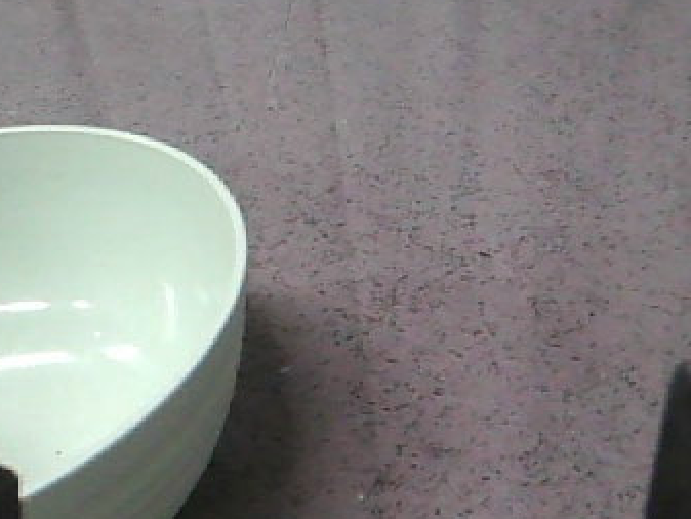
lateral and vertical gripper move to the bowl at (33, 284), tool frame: 12 centimetres left, 10 centimetres down.
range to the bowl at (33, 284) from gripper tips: 31 centimetres.
